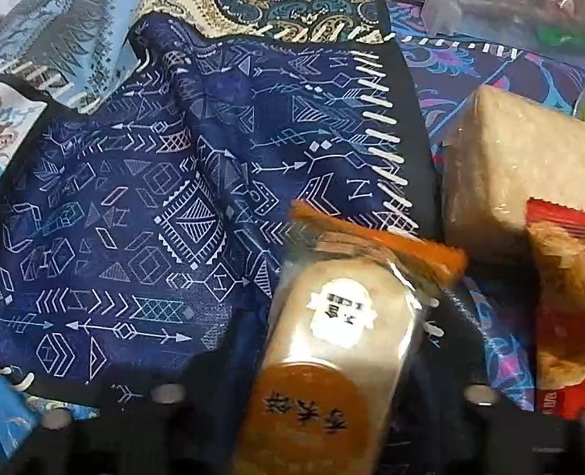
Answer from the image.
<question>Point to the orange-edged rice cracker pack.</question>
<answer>(327, 382)</answer>
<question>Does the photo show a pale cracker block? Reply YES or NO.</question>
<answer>YES</answer>
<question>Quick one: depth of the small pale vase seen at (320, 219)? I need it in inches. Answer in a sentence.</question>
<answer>This image doesn't seem to have a small pale vase in it.</answer>
